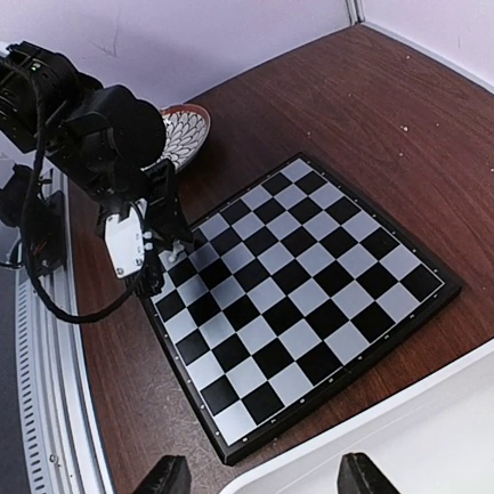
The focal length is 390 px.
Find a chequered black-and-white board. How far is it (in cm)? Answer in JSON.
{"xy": [301, 284], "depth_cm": 39.6}
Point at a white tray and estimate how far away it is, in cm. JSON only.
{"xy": [476, 442], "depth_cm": 27.4}
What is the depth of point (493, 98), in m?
0.480
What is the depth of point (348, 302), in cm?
36.9
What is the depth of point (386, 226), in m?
0.402
